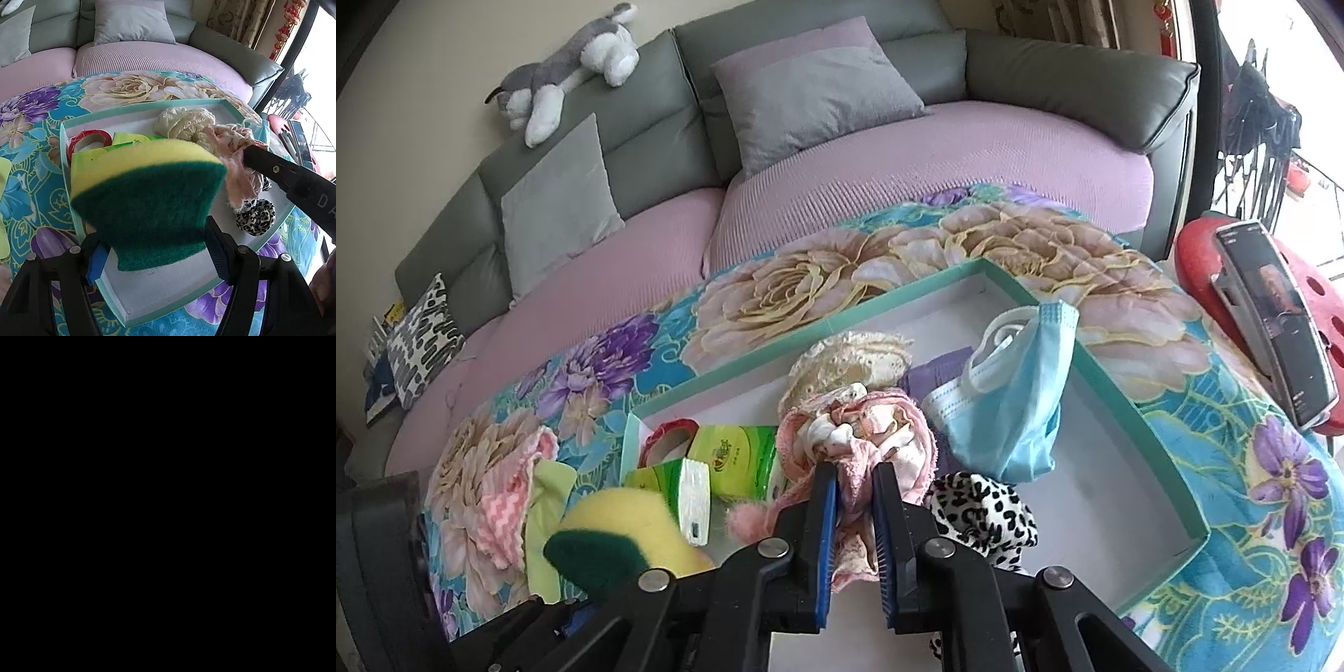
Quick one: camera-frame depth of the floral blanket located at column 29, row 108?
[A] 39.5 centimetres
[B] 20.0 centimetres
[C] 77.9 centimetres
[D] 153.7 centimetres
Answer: B
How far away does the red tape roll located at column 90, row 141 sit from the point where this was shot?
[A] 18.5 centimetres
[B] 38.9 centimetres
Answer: A
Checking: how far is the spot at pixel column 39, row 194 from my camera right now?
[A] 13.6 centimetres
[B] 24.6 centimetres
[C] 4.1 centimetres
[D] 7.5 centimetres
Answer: A
